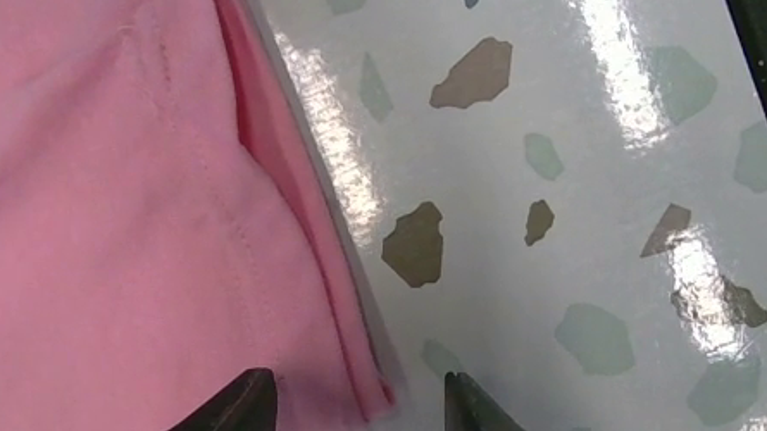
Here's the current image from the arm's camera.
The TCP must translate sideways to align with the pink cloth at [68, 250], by 77 mm left.
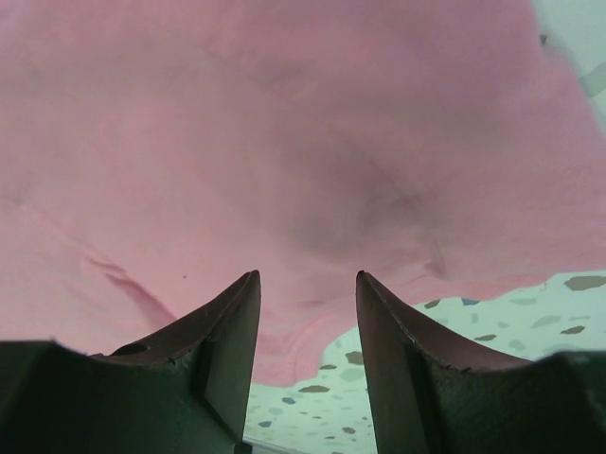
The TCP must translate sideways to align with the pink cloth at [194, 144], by 42 mm left.
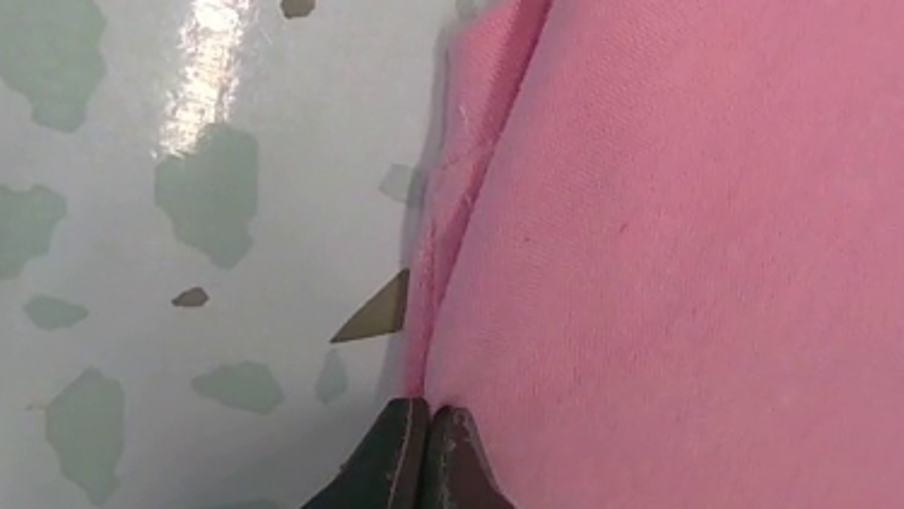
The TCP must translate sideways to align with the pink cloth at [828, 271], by 70 mm right.
